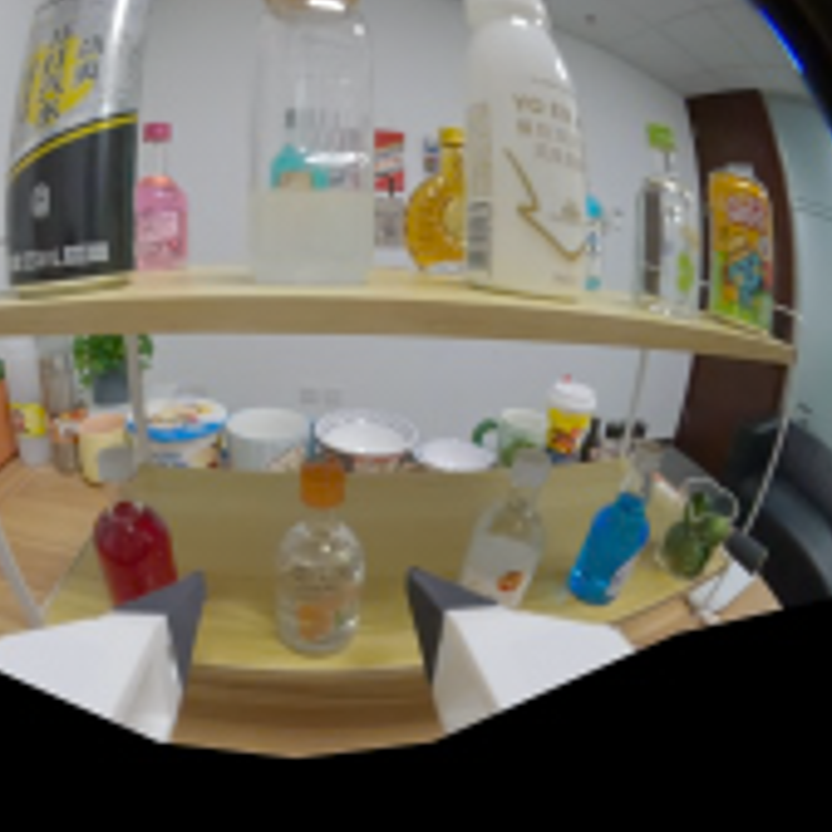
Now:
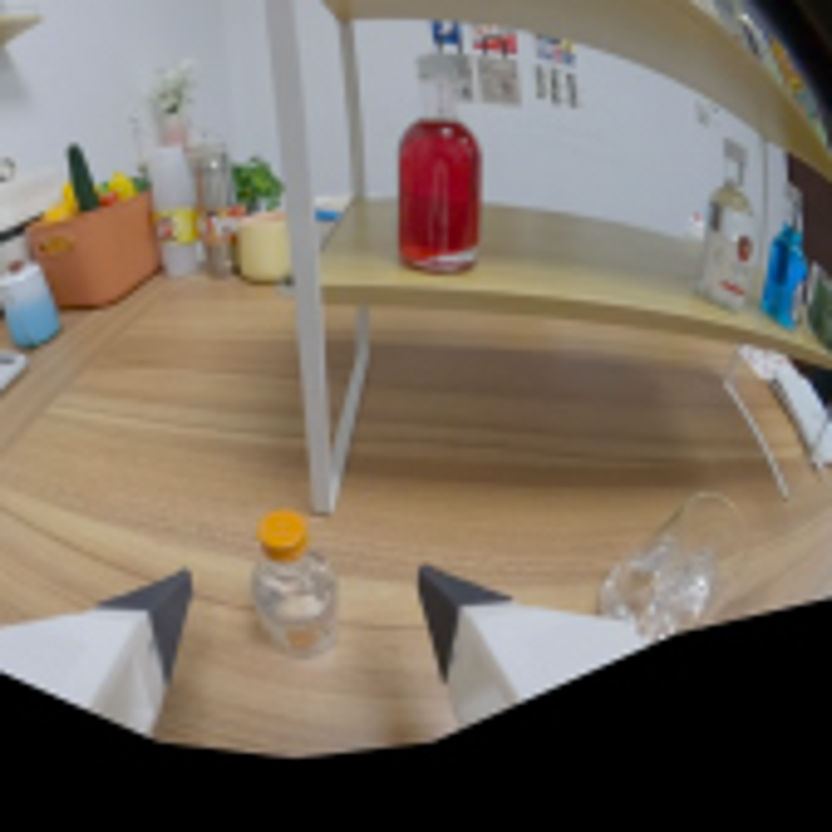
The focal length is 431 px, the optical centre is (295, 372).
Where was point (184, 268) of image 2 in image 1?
[36, 458]
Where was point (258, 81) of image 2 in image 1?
hidden
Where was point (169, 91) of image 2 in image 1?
hidden
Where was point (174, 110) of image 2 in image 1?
hidden
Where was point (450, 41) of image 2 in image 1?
hidden
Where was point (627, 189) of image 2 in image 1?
hidden
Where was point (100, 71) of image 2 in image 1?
out of view
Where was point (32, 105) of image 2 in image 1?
out of view
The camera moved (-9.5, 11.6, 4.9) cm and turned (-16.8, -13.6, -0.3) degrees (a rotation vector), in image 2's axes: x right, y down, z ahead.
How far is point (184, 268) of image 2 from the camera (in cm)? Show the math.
In image 1: (36, 458)
Lens distortion: too large to triangulate
Depth ≈ 67.9 cm
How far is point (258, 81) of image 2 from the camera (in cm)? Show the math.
In image 1: hidden, so can't triangulate
Depth ≈ 165.9 cm
